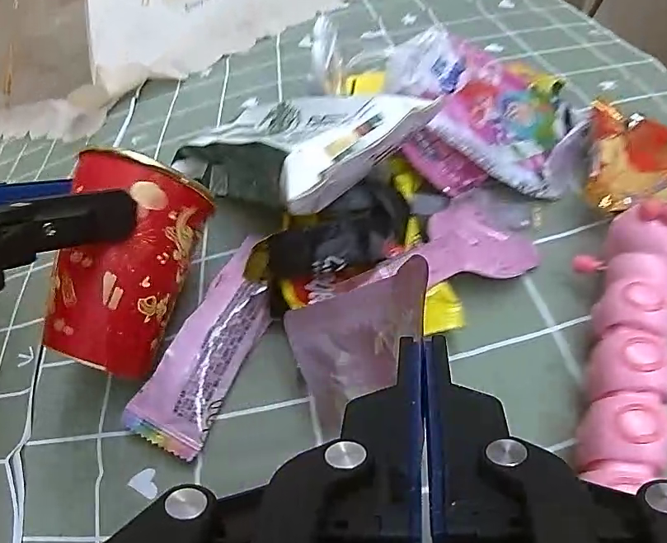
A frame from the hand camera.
1. Can you tell how far point (476, 209) is from the camera? Tell me briefly.
In this image, the depth of point (476, 209) is roughly 0.239 m.
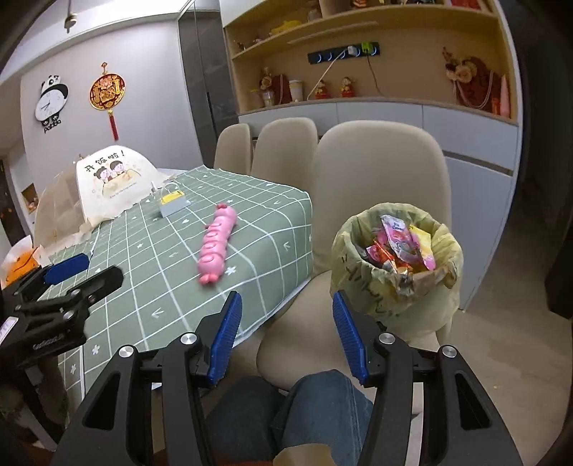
2. Can you tell how far point (237, 119) is from the camera? Tell me briefly.
In this image, the depth of point (237, 119) is roughly 1.466 m.
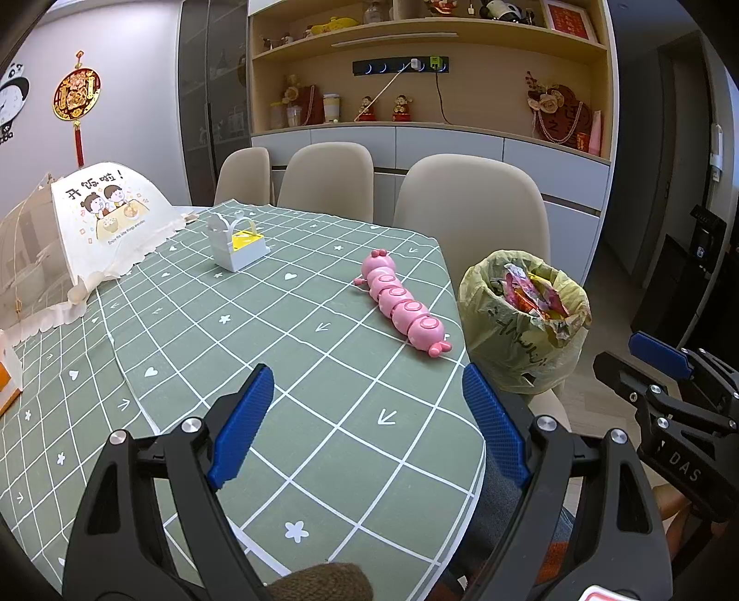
3. Can you tell how far point (172, 157) is from the camera? Tell me briefly.
In this image, the depth of point (172, 157) is roughly 1.540 m.
